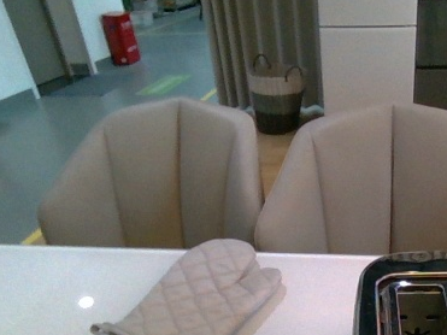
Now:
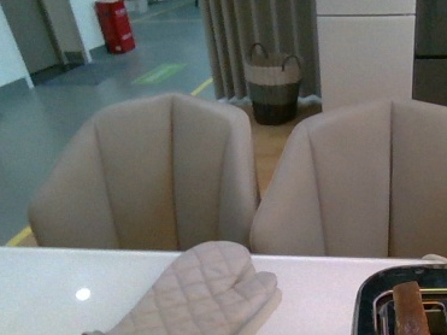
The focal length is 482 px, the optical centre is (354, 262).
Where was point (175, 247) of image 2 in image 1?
[181, 246]
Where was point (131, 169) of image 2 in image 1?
[139, 171]
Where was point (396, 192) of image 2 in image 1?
[398, 193]
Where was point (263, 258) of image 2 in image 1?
[267, 255]
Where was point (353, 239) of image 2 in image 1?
[355, 239]
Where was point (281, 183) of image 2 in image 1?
[285, 184]
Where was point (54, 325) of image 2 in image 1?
[65, 319]
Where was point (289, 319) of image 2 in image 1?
[293, 313]
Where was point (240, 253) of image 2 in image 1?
[245, 250]
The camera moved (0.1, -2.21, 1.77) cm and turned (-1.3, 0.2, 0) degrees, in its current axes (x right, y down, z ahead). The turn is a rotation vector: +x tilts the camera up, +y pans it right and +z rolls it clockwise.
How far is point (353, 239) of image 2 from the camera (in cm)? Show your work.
In image 1: (355, 239)
Lens distortion: small
With the camera's turn undone = (355, 239) rotated by (1.3, -0.2, 0) degrees = (353, 228)
Shift in y = 228 - 239 = -11 px
Pixels from centre = 228 - 262 = -34 px
Depth = (focal length * move down - pixels from centre * move ahead) / shift = (482 * (-2.21) - (-34) * 1.77) / (-11) = (-1065.22 - (-60.18)) / (-11) = -1005.04 / (-11) = 91.4 cm
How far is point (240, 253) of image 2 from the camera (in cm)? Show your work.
In image 1: (245, 250)
Lens distortion: small
With the camera's turn undone = (245, 250) rotated by (1.3, -0.2, 0) degrees = (243, 239)
Shift in y = 239 - 253 = -14 px
Pixels from centre = 239 - 262 = -23 px
Depth = (focal length * move down - pixels from centre * move ahead) / shift = (482 * (-2.21) - (-23) * 1.77) / (-14) = (-1065.22 - (-40.71)) / (-14) = -1024.51 / (-14) = 73.2 cm
